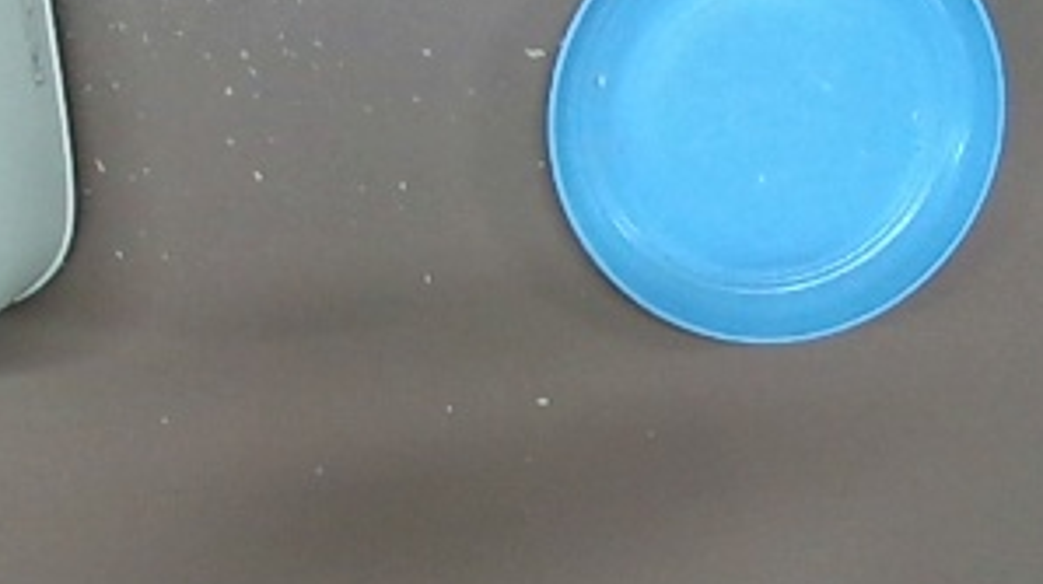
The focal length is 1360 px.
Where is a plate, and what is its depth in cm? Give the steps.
Position in the image: (775, 106)
Edges: (551, 113), (1002, 113)
Size in pixels = 1002 - 551 = 451 px
Actual size ≈ 19.7 cm
Distance = focal length * actual size / size in pixels = 1360 * 19.7 / 451 = 59.4 cm
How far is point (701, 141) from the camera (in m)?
0.603
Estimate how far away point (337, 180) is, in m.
0.609
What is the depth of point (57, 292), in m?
0.617
